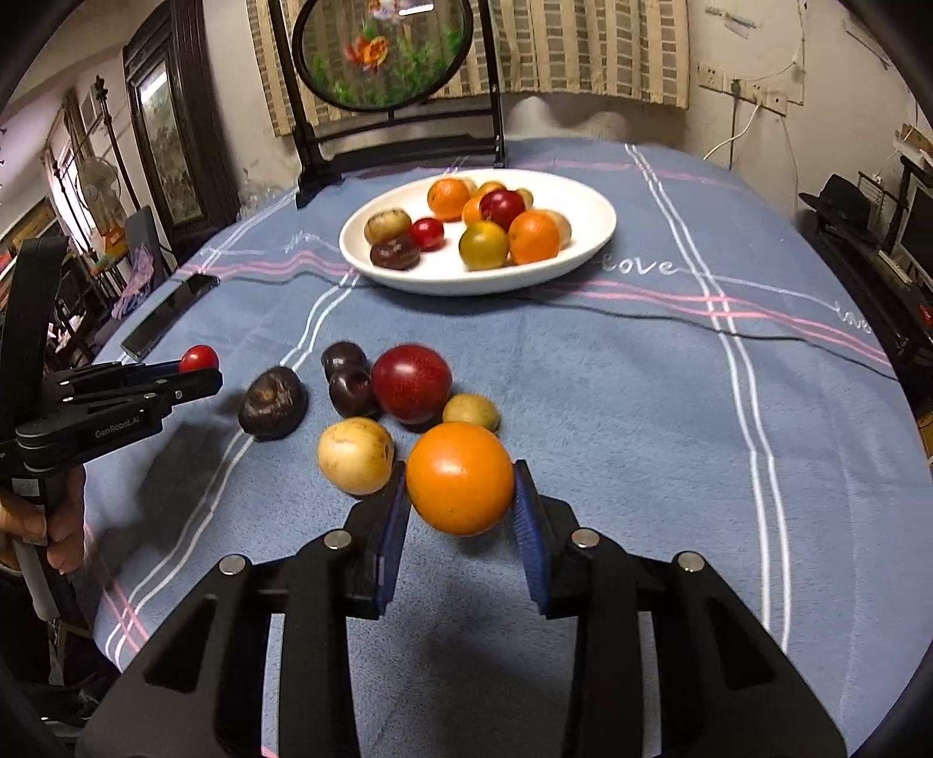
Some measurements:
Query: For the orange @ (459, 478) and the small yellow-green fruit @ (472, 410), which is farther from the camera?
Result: small yellow-green fruit
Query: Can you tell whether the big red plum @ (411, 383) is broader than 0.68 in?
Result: yes
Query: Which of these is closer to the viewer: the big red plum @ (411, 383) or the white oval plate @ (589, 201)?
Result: big red plum
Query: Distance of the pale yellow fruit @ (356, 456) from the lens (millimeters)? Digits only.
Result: 149
